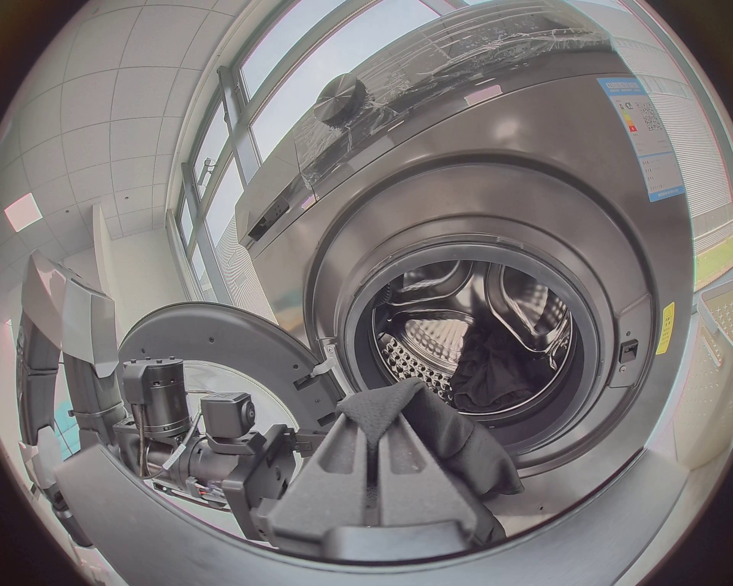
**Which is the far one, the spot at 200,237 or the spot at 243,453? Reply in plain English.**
the spot at 200,237

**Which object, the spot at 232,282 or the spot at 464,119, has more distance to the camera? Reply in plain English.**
Probably the spot at 232,282.

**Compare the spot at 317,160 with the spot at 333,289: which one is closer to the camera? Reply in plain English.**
Looks like the spot at 317,160.

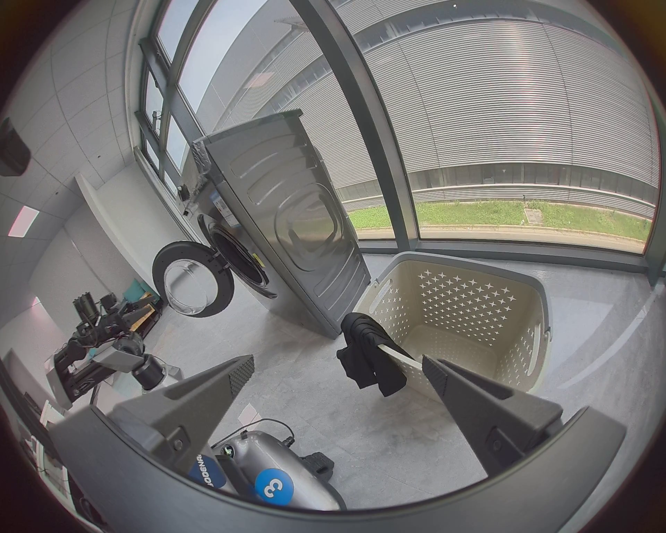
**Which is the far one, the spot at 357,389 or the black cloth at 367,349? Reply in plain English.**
the spot at 357,389

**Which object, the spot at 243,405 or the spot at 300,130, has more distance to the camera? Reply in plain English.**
Probably the spot at 243,405.

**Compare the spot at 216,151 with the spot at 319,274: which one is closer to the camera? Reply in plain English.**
Looks like the spot at 216,151.

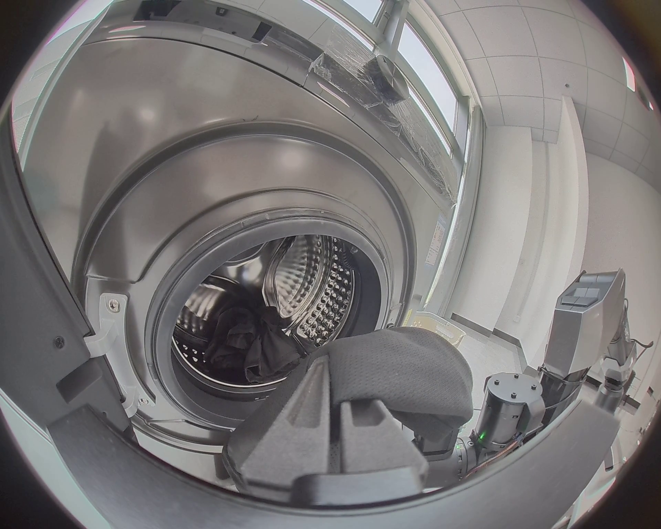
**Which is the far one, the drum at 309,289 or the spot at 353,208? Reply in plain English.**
the drum at 309,289

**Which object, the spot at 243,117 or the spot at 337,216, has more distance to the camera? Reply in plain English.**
Probably the spot at 337,216.

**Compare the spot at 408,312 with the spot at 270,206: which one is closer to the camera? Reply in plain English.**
Looks like the spot at 270,206.

